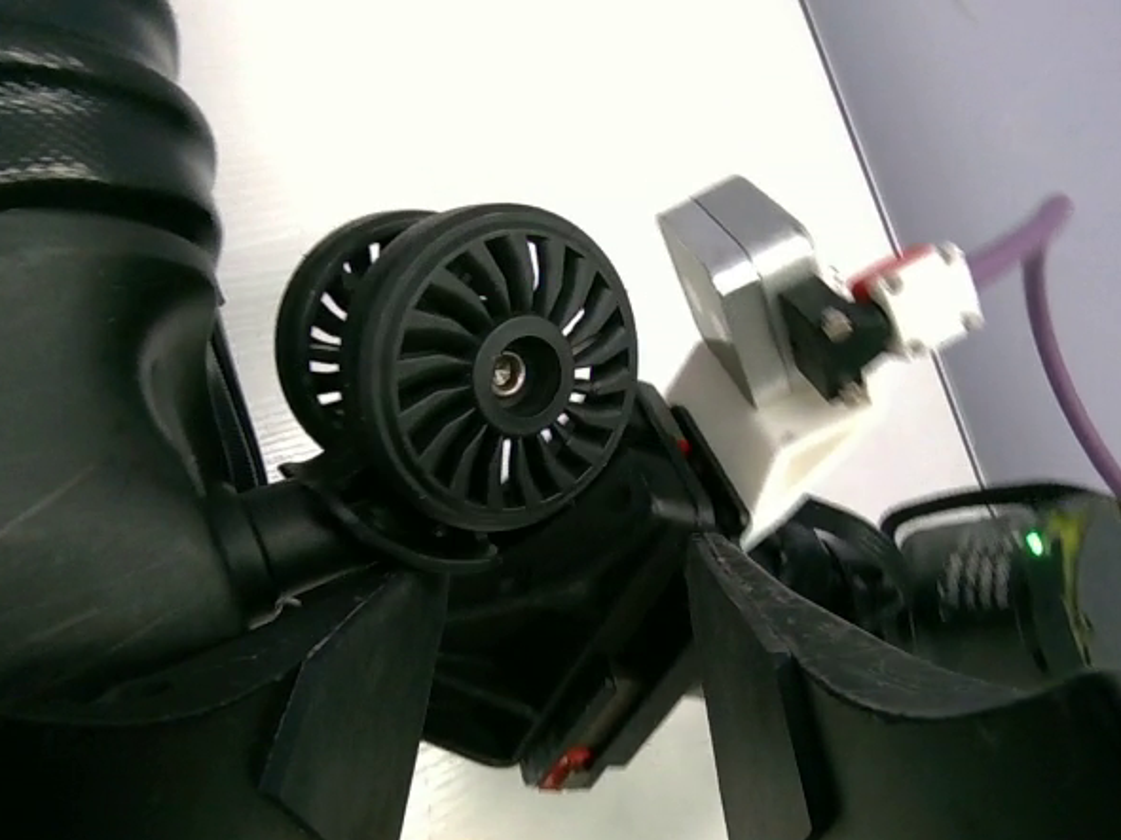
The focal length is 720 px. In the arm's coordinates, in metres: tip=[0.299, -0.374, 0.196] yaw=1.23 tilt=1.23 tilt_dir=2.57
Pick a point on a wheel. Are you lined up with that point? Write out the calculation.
Wheel: at (492, 332)
Where the gripper would land, going straight down: (498, 571)
Gap right in the image ≈ -0.029 m
Gap up in the image ≈ 0.032 m
Image right, in the arm's axes = (cos(yaw), sin(yaw)) = (cos(1.23), sin(1.23)) = (0.334, 0.942)
Image up, in the arm's axes = (-sin(yaw), cos(yaw)) = (-0.942, 0.334)
Move = gap right · image right + gap up · image up = -0.029 · (0.334, 0.942) + 0.032 · (-0.942, 0.334) = (-0.040, -0.017) m
Goal = tip + move = (0.299, -0.374) + (-0.040, -0.017) = (0.259, -0.391) m
Length of the move = √((-0.040)² + (-0.017)²) = 0.043 m
Lined up (within 0.02 m)? 0.043 ≥ 0.02, so no
